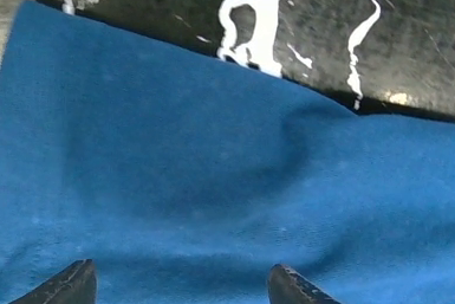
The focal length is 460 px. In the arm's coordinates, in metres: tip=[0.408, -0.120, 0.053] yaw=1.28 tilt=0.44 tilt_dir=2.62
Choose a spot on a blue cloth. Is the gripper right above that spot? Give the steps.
Blue cloth: at (182, 169)
Where the gripper would land: (175, 236)
Error right in the image: about 0.003 m
Error up in the image: about 0.026 m
Image right, in the arm's axes = (cos(yaw), sin(yaw)) = (cos(1.28), sin(1.28)) = (0.287, 0.958)
Image up, in the arm's axes = (-sin(yaw), cos(yaw)) = (-0.958, 0.287)
Move = error right * image right + error up * image up = 0.003 * (0.287, 0.958) + 0.026 * (-0.958, 0.287) = (-0.024, 0.010) m
Goal = tip + move = (0.408, -0.120) + (-0.024, 0.010) = (0.384, -0.110) m
Length of the move = sqrt((-0.024)^2 + 0.010^2) = 0.026 m
Lined up (within 0.02 m)? 0.026 >= 0.02, so no
